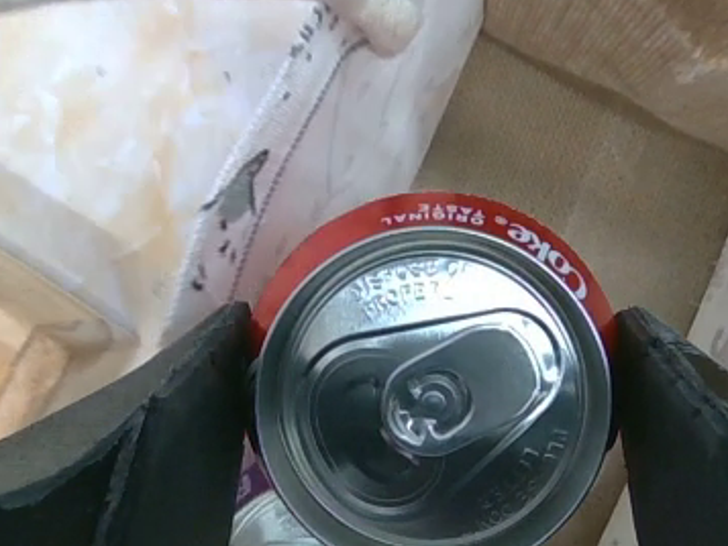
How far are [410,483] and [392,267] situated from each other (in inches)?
1.29

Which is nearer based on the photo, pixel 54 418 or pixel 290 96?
pixel 54 418

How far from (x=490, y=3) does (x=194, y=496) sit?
189 millimetres

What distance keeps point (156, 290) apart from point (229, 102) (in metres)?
0.08

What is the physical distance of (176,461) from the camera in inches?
4.03

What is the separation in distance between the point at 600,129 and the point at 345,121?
5.65 inches

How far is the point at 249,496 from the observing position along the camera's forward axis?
0.19m

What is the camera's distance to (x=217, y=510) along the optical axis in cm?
12.1

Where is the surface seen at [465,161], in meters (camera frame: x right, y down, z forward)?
(0.039, -0.042, 0.296)

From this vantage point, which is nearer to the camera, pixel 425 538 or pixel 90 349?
pixel 425 538

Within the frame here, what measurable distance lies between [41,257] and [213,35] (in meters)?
0.11

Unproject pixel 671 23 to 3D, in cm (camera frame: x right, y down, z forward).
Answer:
(6.9, -5.6, 17.1)

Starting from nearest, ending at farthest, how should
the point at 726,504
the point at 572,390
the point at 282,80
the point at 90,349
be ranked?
the point at 726,504 → the point at 572,390 → the point at 282,80 → the point at 90,349

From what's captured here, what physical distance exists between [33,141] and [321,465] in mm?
249

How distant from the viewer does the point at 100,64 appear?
1.052ft

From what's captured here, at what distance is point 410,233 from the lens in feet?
0.40

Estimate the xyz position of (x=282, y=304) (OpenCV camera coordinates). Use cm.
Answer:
(-1.2, 0.5, 12.6)

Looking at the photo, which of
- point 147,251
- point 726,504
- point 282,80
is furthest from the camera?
point 147,251

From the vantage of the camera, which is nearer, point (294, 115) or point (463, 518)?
point (463, 518)

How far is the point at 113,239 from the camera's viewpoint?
31.9 cm

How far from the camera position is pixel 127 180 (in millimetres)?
318

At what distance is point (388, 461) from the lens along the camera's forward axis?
0.400ft

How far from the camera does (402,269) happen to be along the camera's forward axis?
12.2 centimetres
